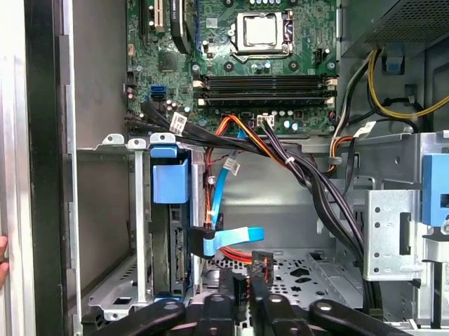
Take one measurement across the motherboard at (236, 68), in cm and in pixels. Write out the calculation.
Actual size ≈ 24.4 cm
Opposite edges: (128, 68), (336, 68)
Size in pixels = 336 - 128 = 208 px
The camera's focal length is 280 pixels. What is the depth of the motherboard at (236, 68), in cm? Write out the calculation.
Distance from the camera = focal length · actual size / size in pixels = 280 · 24.4 / 208 = 32.8 cm
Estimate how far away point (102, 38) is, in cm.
26.3
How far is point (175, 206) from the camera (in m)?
0.20
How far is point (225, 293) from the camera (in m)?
0.12
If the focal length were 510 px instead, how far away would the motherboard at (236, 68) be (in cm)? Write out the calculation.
Distance from the camera = focal length · actual size / size in pixels = 510 · 24.4 / 208 = 59.8 cm
